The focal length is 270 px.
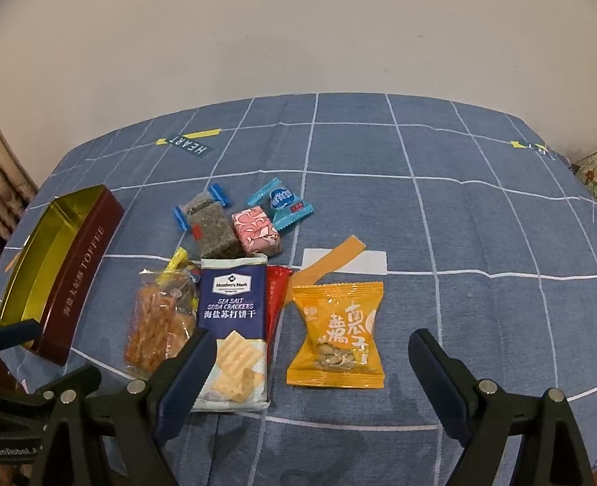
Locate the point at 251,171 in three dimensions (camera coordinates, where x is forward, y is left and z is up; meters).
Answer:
(0.324, 0.058, 0.089)

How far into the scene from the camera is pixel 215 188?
0.300 meters

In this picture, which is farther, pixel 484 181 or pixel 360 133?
pixel 360 133

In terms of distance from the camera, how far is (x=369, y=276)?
0.218 metres

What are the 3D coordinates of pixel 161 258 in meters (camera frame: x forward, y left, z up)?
(0.261, 0.147, -0.015)

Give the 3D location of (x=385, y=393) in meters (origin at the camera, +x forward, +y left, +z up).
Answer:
(0.160, -0.060, -0.105)

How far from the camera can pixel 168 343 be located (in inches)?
6.57

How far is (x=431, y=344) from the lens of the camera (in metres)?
0.085

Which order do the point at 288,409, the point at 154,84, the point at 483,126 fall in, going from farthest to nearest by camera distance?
1. the point at 154,84
2. the point at 483,126
3. the point at 288,409

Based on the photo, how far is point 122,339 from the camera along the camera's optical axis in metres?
0.209

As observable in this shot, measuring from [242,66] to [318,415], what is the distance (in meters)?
0.539

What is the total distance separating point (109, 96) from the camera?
469 mm

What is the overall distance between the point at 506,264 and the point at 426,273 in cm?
8.9

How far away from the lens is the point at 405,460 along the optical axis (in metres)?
0.127

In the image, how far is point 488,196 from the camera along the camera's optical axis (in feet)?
0.835

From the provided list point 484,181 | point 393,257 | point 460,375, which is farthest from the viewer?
point 484,181

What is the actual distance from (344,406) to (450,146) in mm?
344

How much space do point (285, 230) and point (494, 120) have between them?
1.444 feet

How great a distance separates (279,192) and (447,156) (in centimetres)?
22.9

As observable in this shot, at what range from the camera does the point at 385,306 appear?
20.1cm

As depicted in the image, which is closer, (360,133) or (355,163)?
(355,163)

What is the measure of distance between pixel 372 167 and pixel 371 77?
0.239m
